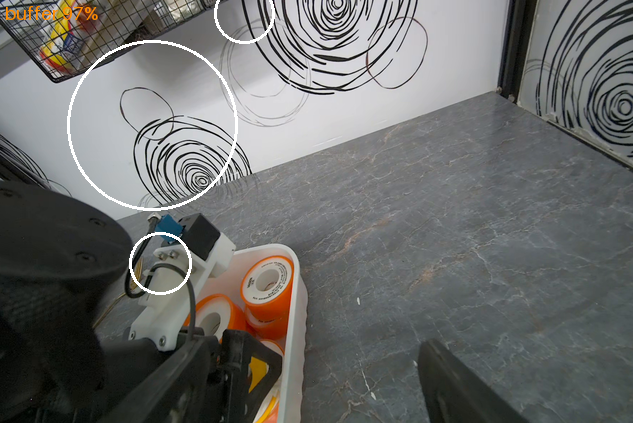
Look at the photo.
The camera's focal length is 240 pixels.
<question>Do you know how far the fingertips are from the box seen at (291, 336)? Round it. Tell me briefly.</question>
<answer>The separation between the fingertips and the box seen at (291, 336) measures 0.13 meters.</answer>
